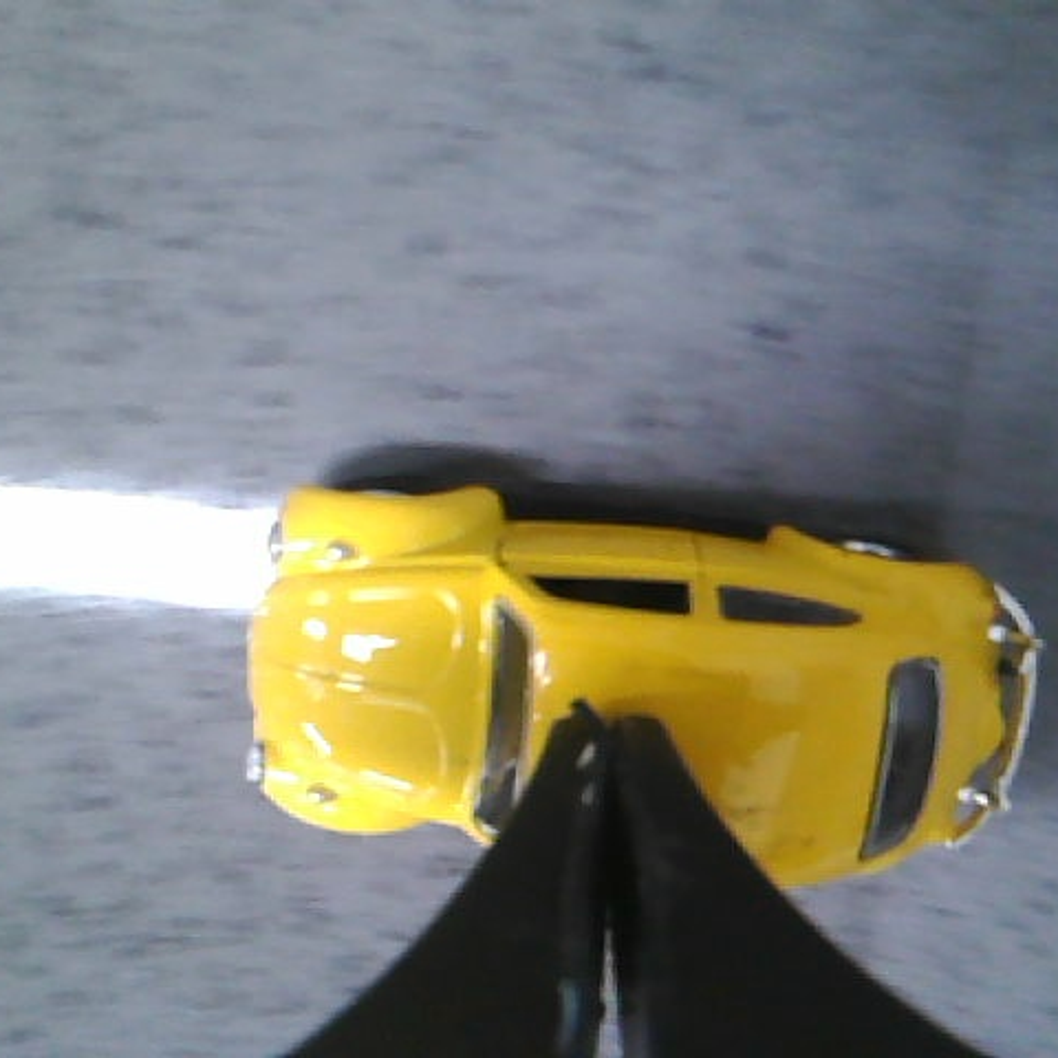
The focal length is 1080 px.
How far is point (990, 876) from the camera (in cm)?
17.2
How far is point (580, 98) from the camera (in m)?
0.151
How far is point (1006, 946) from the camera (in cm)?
17.4
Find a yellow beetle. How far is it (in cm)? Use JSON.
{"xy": [838, 688], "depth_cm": 13.1}
